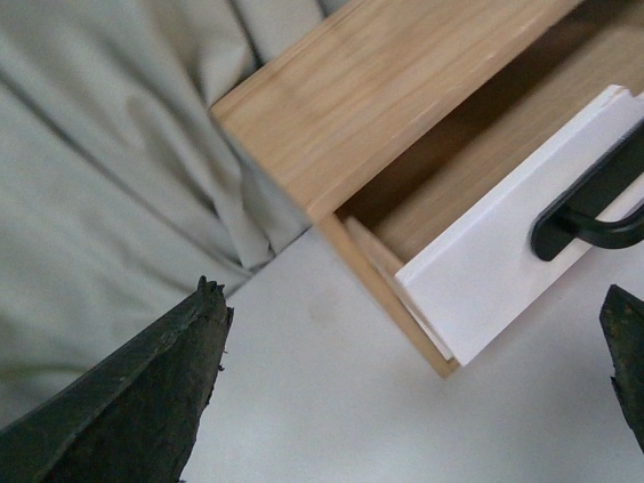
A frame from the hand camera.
TCP lateral offset to the handle located at [618, 198] (inches; count right as positive)	+5
end effector approach distance the handle located at [618, 198] (inches)	5
